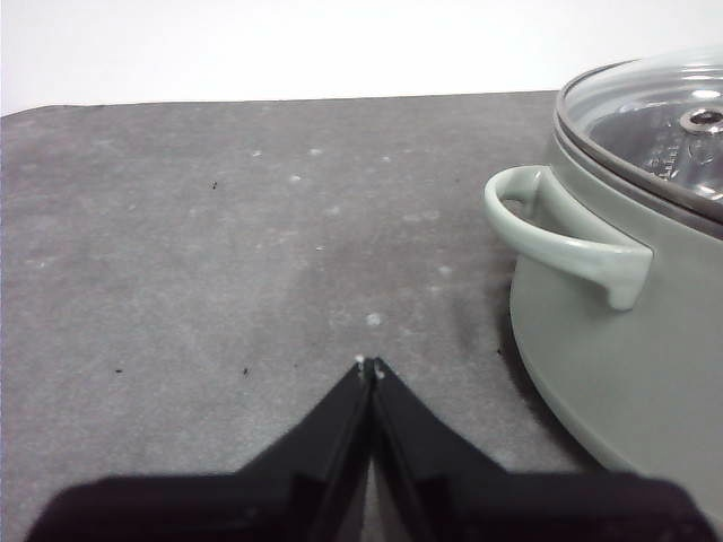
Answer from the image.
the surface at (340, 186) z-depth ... 0.497m
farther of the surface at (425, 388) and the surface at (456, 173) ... The surface at (456, 173)
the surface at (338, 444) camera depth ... 0.087m
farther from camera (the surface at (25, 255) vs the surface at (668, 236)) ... The surface at (25, 255)
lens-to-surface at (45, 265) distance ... 0.391m
